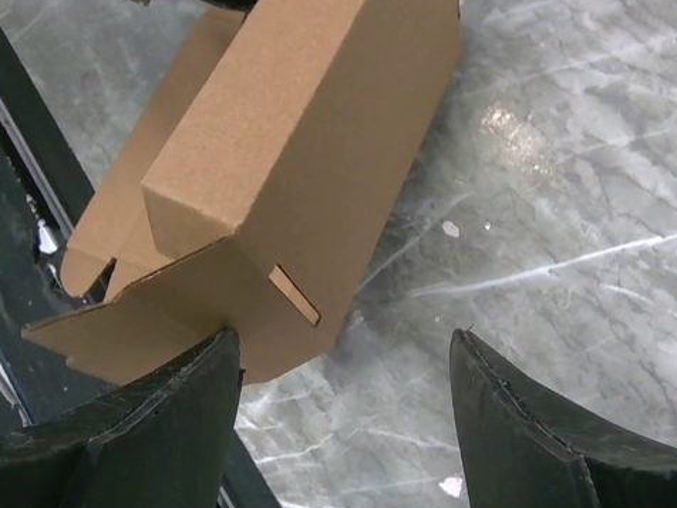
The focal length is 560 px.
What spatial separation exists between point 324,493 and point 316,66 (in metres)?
0.19

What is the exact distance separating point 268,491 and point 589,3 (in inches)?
9.81

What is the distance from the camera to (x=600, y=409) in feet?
0.69

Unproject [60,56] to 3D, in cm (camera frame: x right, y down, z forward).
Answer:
(-14.8, -10.5, 30.6)

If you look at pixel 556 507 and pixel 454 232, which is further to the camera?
pixel 454 232

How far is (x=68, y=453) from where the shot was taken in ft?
0.23

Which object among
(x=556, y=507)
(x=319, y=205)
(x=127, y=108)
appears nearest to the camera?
(x=556, y=507)

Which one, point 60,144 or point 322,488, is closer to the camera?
point 322,488

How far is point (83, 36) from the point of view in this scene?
0.991 ft

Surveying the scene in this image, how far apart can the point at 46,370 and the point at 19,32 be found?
7.30 inches

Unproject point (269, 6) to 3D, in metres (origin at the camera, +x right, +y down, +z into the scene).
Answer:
(-0.017, -0.060, 0.138)

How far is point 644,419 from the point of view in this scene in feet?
0.67

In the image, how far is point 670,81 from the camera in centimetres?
21.0

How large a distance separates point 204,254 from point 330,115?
4.5 cm

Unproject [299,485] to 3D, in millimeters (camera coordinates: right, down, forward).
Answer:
(-17, 103, 246)

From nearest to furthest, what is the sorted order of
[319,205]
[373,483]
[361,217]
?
[319,205] < [361,217] < [373,483]

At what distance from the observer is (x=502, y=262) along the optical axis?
226mm

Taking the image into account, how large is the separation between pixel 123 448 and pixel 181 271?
5.7 cm

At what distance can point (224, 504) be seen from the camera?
0.850 feet

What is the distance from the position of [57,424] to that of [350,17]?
0.343 feet

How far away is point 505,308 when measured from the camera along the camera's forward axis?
0.22 meters

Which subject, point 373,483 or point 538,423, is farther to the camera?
point 373,483

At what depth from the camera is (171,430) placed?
9.6cm
